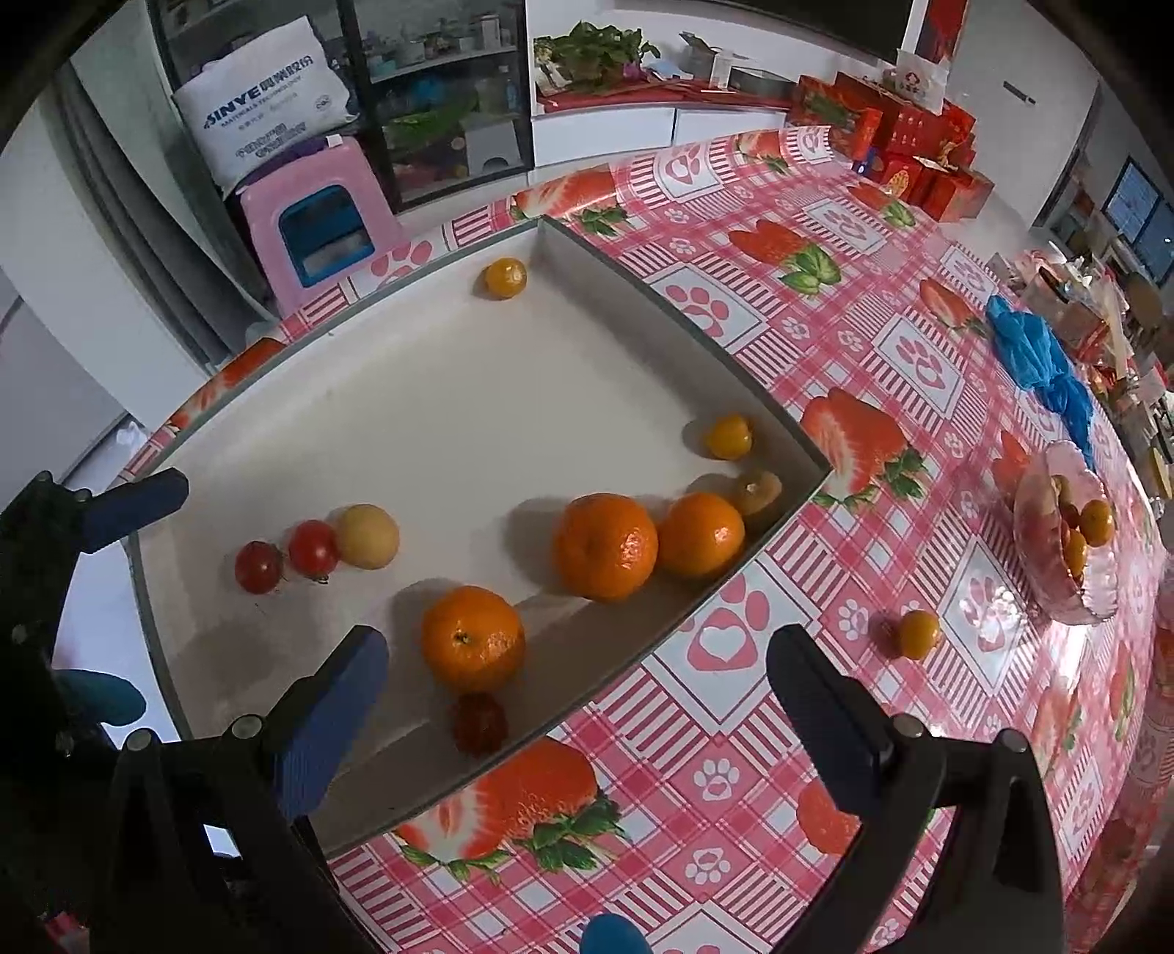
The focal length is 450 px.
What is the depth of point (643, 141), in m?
1.229
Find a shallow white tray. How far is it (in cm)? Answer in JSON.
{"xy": [462, 412], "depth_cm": 21.3}
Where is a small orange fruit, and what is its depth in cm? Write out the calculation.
Position in the image: (605, 538)
Edge pixels: (605, 493), (605, 600)
Size in the image = 600 − 493 = 107 px
Real size ≈ 3.8 cm
Distance = focal length × real size ÷ size in the image = 450 × 3.8 ÷ 107 = 16.0 cm
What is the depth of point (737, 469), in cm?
20.2
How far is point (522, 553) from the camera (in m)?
0.186
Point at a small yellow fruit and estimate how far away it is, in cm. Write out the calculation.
Position in the image: (731, 439)
Edge pixels: (728, 415), (728, 460)
Size in the image = 460 − 415 = 45 px
Real size ≈ 2.0 cm
Distance = focal length × real size ÷ size in the image = 450 × 2.0 ÷ 45 = 20.0 cm
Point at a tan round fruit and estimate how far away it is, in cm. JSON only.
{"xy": [365, 531], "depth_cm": 16.4}
